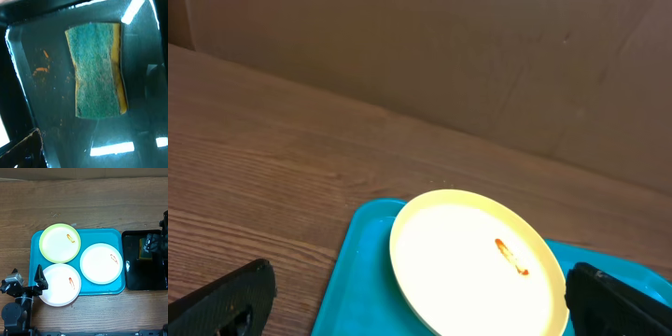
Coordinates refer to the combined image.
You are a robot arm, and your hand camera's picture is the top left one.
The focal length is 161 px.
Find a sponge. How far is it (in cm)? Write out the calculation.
Pixel: (97, 69)
Opposite edges: (92, 22), (100, 118)
Size in the image = √((100 - 92)² + (118 - 22)²) = 96 px
Physical size ≈ 9.4 cm
Depth = focal length × physical size / size in the image = 161 × 9.4 / 96 = 15.8 cm
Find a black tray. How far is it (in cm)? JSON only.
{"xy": [148, 64], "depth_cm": 17.6}
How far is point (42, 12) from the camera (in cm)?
17.4
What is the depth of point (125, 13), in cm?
16.9
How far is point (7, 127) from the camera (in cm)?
17.1
